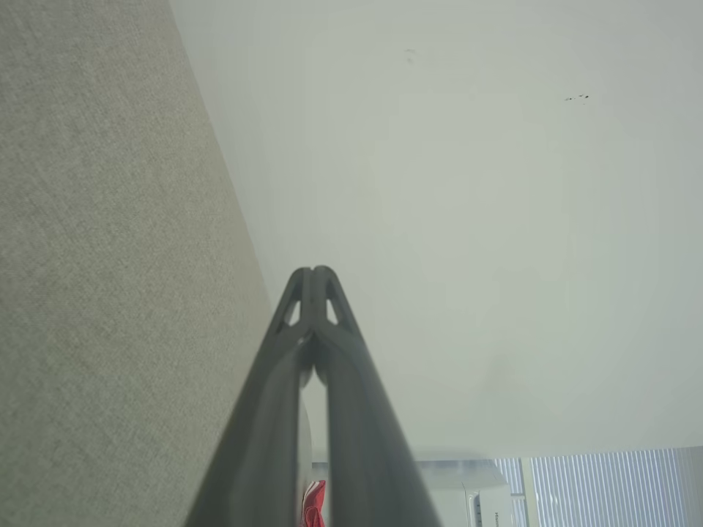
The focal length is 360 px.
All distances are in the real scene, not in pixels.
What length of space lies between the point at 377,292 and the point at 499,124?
1.340ft

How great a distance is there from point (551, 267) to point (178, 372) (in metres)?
0.718

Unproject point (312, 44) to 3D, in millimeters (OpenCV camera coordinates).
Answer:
(-59, -331, 522)

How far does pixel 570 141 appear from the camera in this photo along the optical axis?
594mm

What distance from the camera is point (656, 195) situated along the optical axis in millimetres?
628

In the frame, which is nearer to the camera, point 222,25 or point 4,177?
point 4,177

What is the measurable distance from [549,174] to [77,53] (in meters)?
0.668

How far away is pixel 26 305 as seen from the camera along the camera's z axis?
0.459 feet

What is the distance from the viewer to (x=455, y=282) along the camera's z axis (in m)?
0.778

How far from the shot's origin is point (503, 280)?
0.763 metres

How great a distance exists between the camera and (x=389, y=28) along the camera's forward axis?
50.9 cm

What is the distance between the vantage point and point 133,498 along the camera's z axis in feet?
0.632

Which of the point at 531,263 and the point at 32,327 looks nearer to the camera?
the point at 32,327

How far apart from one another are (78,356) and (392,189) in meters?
0.567

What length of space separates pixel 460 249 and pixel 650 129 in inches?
13.82

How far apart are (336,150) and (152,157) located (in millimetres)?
425

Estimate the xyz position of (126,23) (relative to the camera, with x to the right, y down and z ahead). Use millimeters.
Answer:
(-145, -156, 212)

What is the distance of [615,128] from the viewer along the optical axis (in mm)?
572

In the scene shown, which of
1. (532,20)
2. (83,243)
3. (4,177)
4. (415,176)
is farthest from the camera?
(415,176)

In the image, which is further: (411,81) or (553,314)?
(553,314)

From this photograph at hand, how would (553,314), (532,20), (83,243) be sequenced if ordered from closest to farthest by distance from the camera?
(83,243), (532,20), (553,314)

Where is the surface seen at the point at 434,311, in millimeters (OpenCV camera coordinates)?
(186, 108, 830)

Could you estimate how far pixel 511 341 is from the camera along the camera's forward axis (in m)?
0.857
